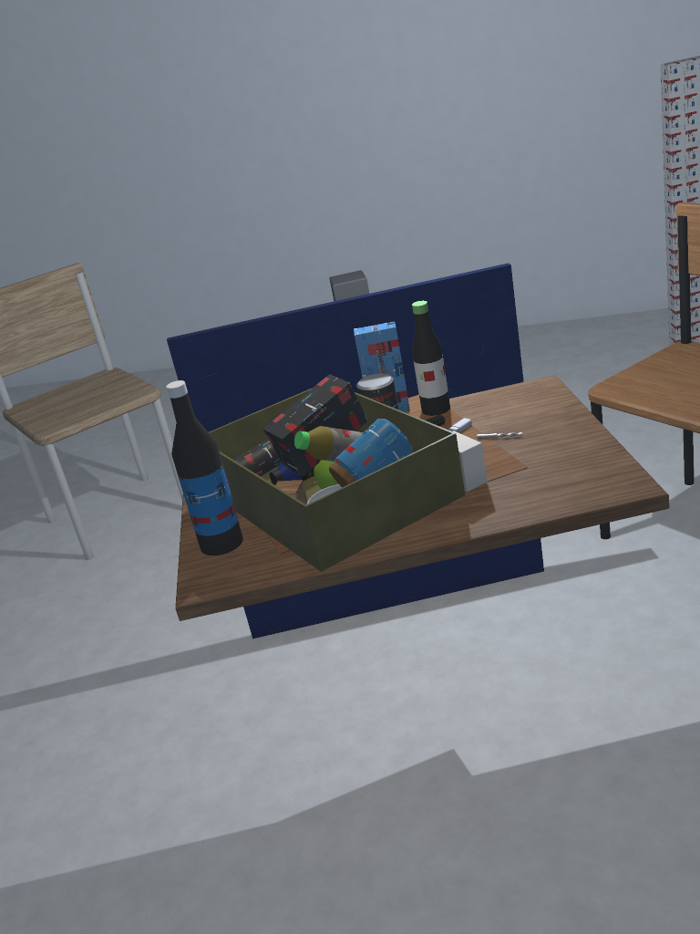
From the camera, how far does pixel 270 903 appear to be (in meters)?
1.807

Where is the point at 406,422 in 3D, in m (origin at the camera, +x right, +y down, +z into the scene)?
(0.100, -0.079, 1.676)

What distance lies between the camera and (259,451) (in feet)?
5.709

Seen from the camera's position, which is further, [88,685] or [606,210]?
[606,210]

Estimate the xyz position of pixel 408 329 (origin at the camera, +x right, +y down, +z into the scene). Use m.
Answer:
(0.141, -0.328, 2.246)

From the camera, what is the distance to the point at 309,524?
1447 mm

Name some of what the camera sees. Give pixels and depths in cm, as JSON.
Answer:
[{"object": "bottle", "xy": [325, 441], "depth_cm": 159.2}]

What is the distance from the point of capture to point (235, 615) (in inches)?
105.86

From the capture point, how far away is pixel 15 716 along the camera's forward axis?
246.3 centimetres

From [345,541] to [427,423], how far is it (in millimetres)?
267

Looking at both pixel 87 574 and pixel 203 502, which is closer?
pixel 203 502

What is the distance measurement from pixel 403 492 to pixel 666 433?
191.3 centimetres

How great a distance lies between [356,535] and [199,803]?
0.915m

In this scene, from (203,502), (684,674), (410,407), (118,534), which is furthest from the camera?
(118,534)

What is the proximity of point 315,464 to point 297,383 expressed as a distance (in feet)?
2.086

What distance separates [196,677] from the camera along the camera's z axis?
97.22 inches

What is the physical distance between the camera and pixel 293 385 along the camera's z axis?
226.9 cm

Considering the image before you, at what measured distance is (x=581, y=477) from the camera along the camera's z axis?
1599 millimetres
